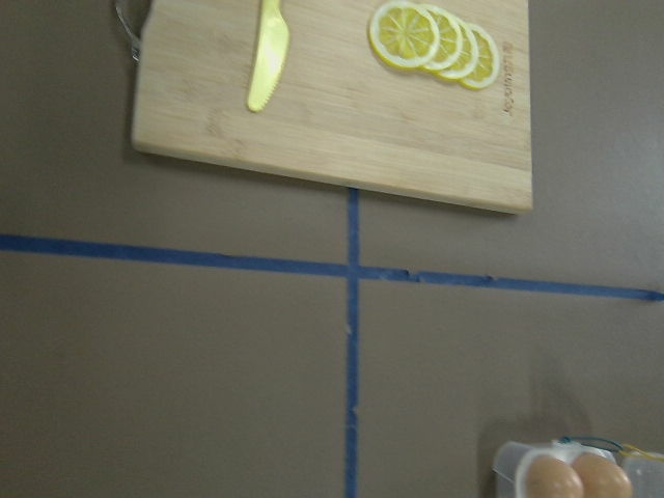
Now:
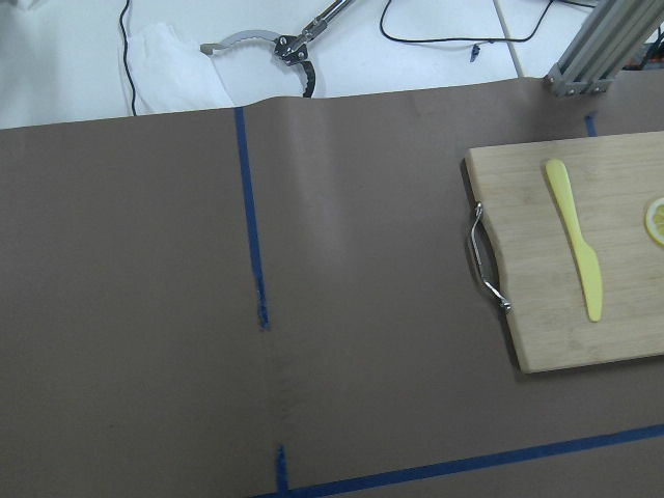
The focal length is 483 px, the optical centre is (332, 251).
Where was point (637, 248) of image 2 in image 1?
[346, 47]
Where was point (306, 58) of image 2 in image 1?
out of view
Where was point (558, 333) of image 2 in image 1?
[196, 109]
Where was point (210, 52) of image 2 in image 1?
out of view
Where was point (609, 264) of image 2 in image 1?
[302, 52]
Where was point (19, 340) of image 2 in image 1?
out of view
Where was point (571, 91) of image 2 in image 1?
out of view
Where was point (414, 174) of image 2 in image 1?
out of view
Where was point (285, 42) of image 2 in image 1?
out of view
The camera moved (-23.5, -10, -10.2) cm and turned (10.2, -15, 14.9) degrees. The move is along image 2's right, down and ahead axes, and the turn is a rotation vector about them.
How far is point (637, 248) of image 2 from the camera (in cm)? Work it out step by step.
Match in image 1: (346, 47)
Lens distortion: small
With the camera's turn undone = (346, 47) rotated by (-10.2, 15, -14.9) degrees = (429, 124)
Shift in x = 429 - 637 = -208 px
Pixels from centre = 429 - 332 = 97 px
Depth = (focal length * move right - pixels from centre * move ahead) / shift = (483 * (-23.5) - 97 * (-10.2)) / (-208) = (-11350.5 - (-989.4)) / (-208) = -10361.1 / (-208) = 49.8 cm
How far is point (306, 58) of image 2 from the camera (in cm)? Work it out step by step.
Match in image 1: out of view, so can't triangulate
Estimated depth: about 69.0 cm
